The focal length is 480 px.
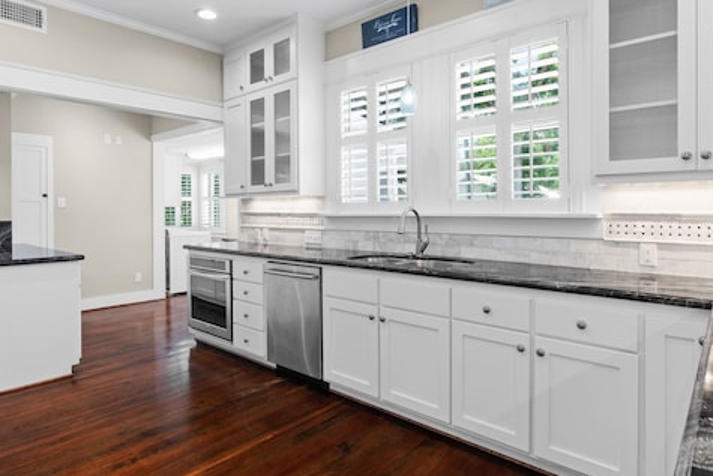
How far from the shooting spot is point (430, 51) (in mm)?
3157

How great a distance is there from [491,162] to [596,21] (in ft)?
3.16

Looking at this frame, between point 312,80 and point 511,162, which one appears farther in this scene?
point 312,80

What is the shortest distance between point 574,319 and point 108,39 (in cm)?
387

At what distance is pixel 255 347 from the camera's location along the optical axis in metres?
3.66

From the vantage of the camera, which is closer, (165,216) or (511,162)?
(511,162)

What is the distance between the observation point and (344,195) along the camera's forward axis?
3.81 m

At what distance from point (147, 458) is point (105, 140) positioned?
4664 mm

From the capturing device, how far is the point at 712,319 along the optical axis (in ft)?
4.49

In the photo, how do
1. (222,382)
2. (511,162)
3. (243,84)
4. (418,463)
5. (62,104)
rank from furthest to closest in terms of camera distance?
(62,104) > (243,84) > (222,382) > (511,162) > (418,463)

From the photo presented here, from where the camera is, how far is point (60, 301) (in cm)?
360

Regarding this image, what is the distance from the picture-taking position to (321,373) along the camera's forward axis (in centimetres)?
318

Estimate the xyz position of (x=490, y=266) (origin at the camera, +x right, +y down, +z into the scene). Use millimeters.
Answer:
(753, 156, 2708)

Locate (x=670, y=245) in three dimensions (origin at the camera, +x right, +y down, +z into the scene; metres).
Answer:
(1.52, 0.03, 2.32)

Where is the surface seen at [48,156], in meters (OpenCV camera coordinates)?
(-3.52, -0.94, 5.47)

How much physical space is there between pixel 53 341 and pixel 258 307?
1506 mm

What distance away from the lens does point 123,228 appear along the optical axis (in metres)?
6.10

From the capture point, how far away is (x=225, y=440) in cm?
260

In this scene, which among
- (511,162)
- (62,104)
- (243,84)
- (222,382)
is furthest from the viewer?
(62,104)

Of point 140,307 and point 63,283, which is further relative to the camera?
point 140,307

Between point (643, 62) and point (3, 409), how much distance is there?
408 cm

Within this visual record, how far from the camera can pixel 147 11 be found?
3648 millimetres

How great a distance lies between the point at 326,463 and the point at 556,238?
170cm
